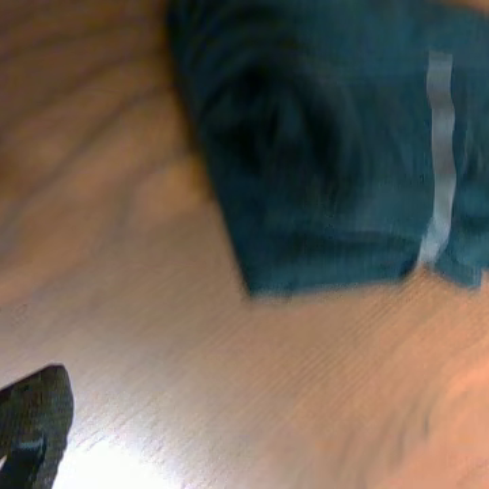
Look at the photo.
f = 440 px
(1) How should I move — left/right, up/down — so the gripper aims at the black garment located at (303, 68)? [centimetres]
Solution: 0.5 cm to the right and 6.1 cm up
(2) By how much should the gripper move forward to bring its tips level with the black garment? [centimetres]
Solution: 12.9 cm
